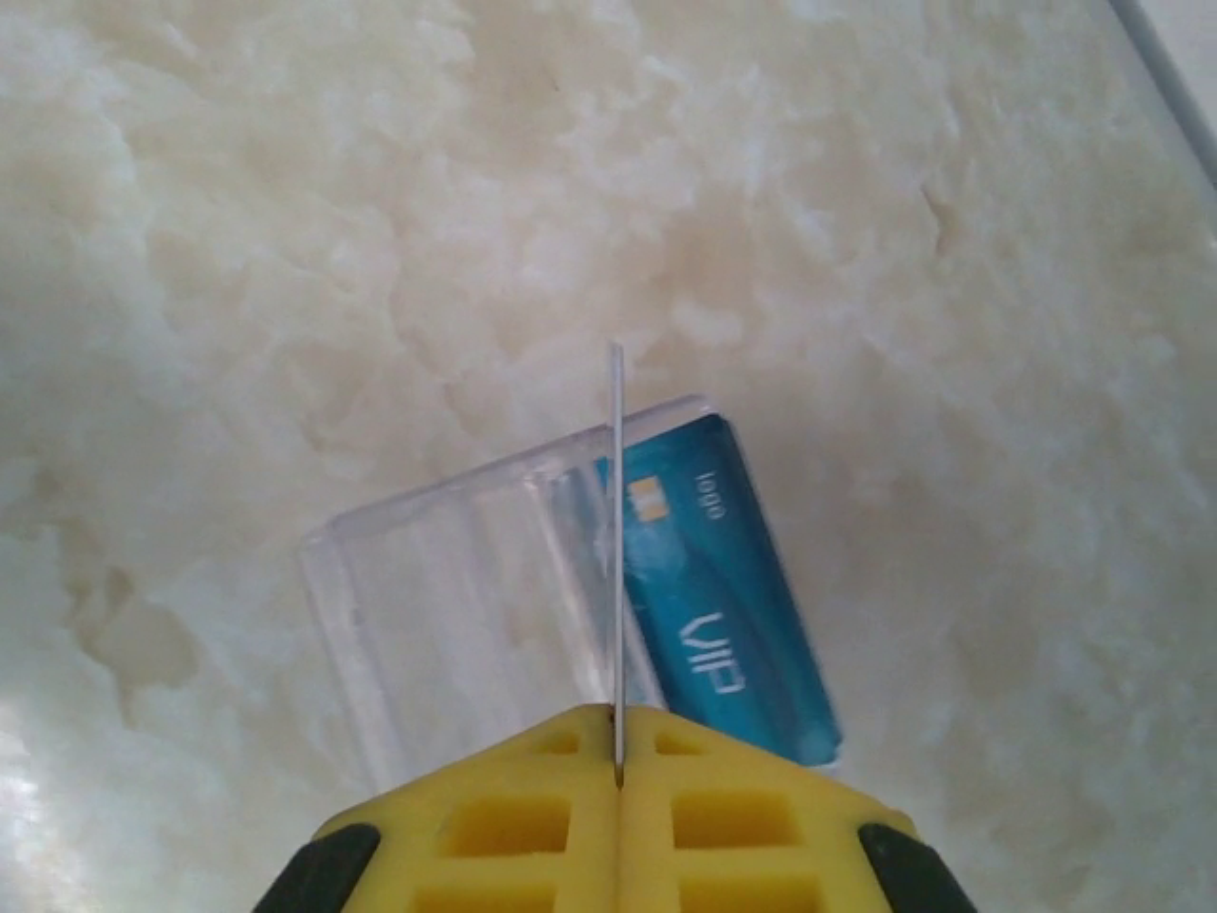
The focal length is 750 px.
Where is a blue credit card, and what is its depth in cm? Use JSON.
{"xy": [719, 600], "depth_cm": 19.1}
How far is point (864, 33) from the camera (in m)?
0.291
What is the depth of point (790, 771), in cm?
7.3
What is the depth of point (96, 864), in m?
0.207
